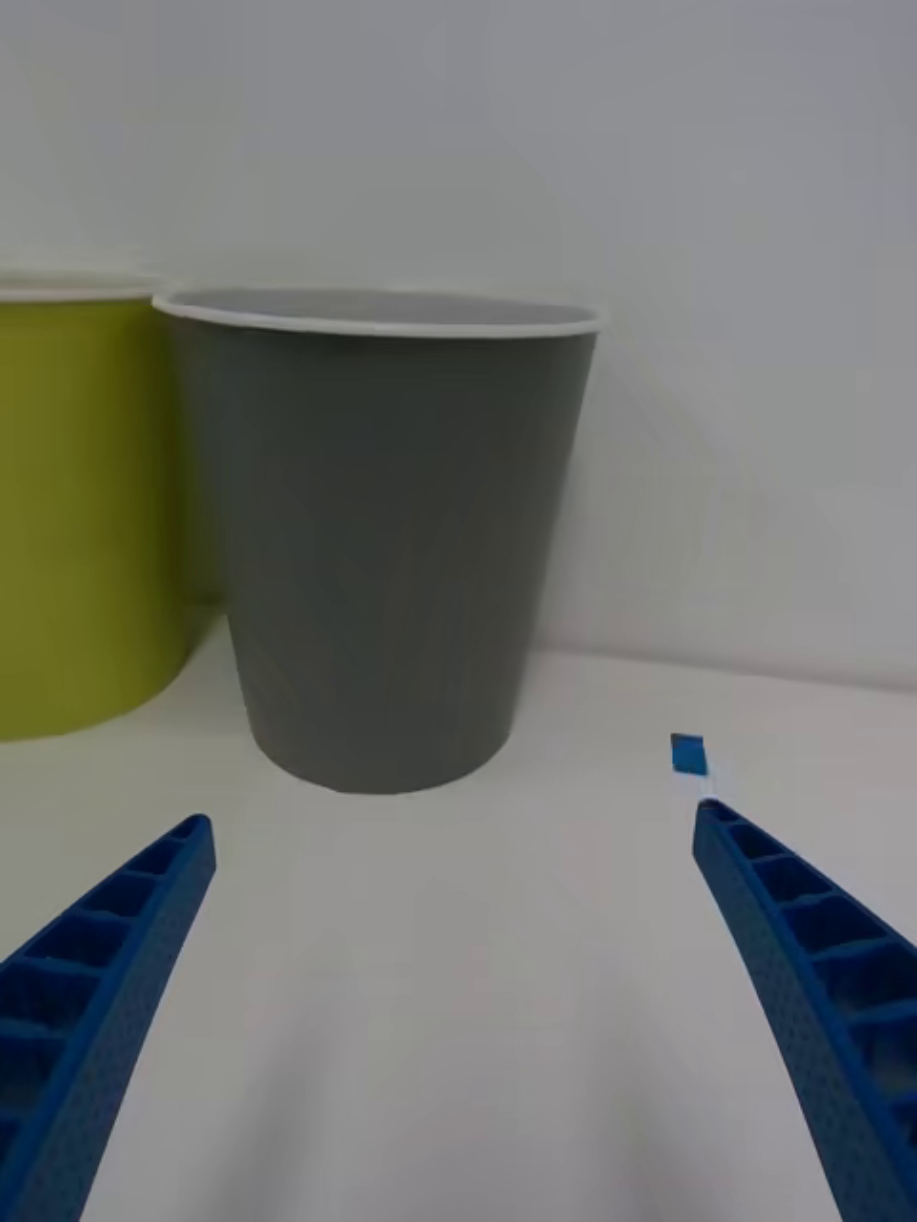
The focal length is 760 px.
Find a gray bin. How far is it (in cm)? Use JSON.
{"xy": [390, 541], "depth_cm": 31.7}
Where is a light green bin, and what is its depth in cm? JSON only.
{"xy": [75, 518], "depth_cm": 36.9}
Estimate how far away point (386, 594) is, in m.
0.332
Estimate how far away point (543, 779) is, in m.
0.409
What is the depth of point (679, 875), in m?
0.350
